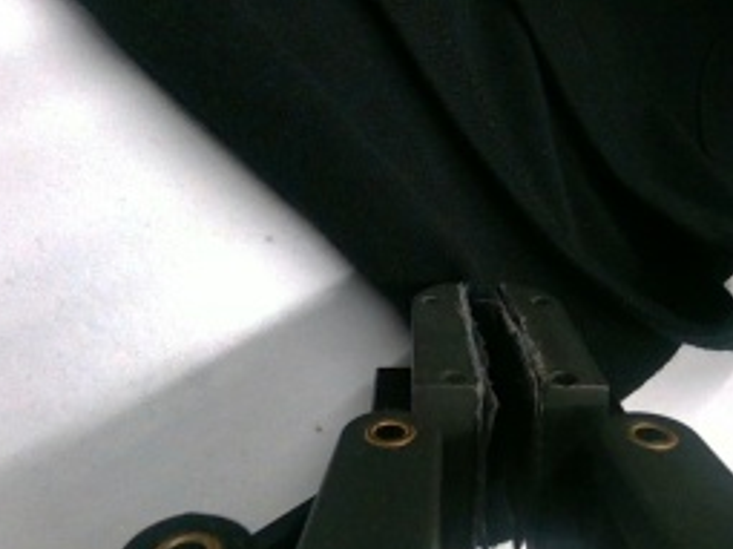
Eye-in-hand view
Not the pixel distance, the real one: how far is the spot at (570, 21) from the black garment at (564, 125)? That's roughly 3.1 cm.
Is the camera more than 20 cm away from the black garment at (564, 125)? Nope.
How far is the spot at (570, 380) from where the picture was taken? About 7.5 cm.
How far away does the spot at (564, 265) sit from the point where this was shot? Its depth is about 12.3 cm.
